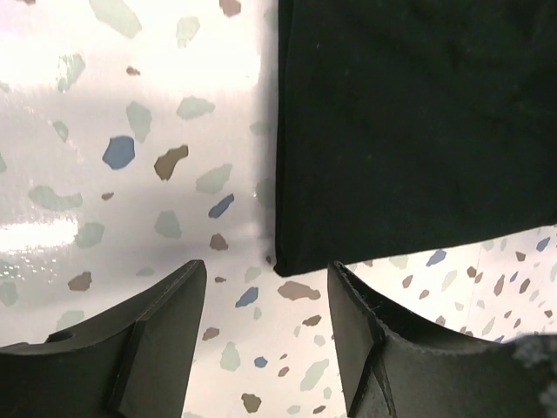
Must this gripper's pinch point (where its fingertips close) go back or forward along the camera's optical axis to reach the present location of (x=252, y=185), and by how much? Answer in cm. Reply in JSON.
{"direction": "forward", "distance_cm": 3.1}

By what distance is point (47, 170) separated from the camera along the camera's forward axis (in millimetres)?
140

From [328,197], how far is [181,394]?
12.0cm

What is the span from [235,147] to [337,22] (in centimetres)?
7.9

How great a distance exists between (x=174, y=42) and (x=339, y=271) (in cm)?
11.9

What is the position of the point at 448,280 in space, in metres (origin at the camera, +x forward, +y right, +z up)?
(0.267, 0.130, -0.055)

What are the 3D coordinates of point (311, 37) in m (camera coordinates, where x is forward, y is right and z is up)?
(0.161, 0.013, 0.083)

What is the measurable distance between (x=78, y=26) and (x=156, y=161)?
5.9cm

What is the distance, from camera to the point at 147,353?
0.274ft

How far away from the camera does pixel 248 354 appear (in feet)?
0.68

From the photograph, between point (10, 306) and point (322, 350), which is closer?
point (10, 306)

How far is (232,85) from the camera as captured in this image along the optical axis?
0.16 meters

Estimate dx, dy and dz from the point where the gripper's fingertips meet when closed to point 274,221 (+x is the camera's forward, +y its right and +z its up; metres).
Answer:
(0.042, 0.003, 0.019)

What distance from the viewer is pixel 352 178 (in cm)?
19.3

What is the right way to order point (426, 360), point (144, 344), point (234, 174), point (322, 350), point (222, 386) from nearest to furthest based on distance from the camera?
point (426, 360) → point (144, 344) → point (234, 174) → point (222, 386) → point (322, 350)

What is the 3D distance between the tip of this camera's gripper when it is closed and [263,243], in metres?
0.04

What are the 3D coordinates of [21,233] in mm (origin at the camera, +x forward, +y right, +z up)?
(143, -112, -9)

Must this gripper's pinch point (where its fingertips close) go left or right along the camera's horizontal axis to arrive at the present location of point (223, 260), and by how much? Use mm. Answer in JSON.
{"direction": "left", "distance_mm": 25}

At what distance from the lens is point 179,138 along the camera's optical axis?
158 mm

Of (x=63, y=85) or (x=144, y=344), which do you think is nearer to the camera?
(x=144, y=344)

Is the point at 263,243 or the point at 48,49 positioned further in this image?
the point at 263,243

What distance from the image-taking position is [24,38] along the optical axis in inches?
4.96

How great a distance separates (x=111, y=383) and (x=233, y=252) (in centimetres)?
12.0

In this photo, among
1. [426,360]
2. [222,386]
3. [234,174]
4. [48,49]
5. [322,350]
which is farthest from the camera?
[322,350]

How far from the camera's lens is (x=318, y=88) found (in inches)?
6.77

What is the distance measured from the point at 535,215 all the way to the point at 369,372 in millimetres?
262

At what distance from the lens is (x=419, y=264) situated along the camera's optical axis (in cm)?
24.8
